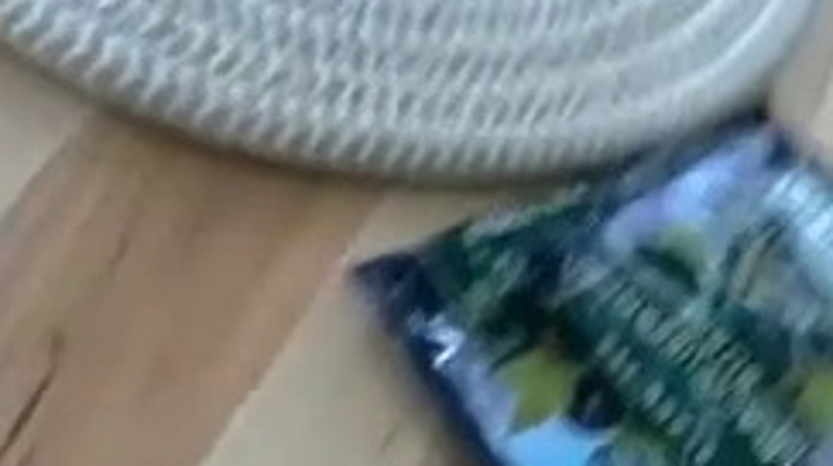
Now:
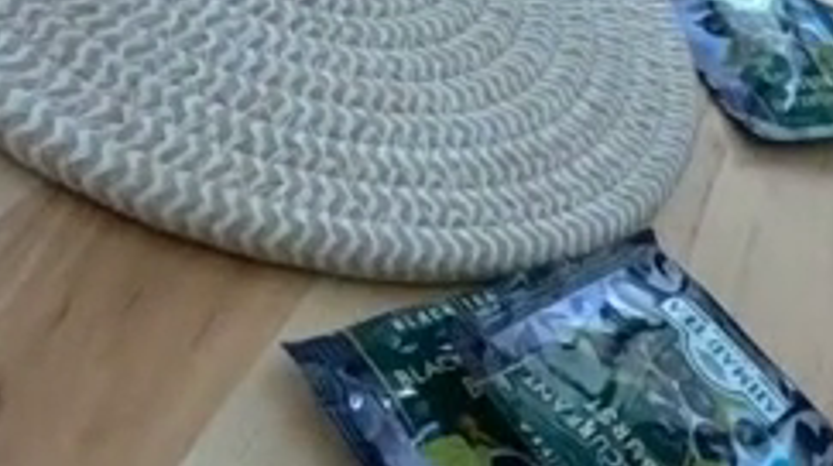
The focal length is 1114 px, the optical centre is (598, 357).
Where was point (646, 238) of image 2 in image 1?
[756, 113]
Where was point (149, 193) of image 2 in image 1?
[205, 112]
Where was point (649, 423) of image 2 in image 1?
[750, 329]
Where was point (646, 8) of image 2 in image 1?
out of view
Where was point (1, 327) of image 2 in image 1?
[60, 271]
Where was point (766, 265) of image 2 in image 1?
out of view
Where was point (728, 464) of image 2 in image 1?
out of view
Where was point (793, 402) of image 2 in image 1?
out of view
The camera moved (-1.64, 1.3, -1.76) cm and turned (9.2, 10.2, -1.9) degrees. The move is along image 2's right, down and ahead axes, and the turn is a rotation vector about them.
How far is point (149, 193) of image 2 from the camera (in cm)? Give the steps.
Match in image 1: (205, 112)
Lens distortion: small
With the camera's turn undone = (205, 112) rotated by (-9.2, -10.2, 1.9) degrees = (-17, 266)
Disparity in x = -17 - 149 = -166 px
Pixels from centre = -17 - 598 = -615 px
Depth = (focal length * move right - pixels from centre * move ahead) / disparity = (1114 * (-1.64) - (-615) * (-1.76)) / (-166) = (-1826.96 - 1082.4) / (-166) = -2909.36 / (-166) = 17.5 cm
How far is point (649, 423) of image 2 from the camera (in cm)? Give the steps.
Match in image 1: (750, 329)
Lens distortion: small
With the camera's turn undone = (750, 329) rotated by (-9.2, -10.2, 1.9) degrees = (549, 511)
Disparity in x = 549 - 649 = -100 px
Pixels from centre = 549 - 598 = -49 px
Depth = (focal length * move right - pixels from centre * move ahead) / disparity = (1114 * (-1.64) - (-49) * (-1.76)) / (-100) = (-1826.96 - 86.24) / (-100) = -1913.2 / (-100) = 19.1 cm
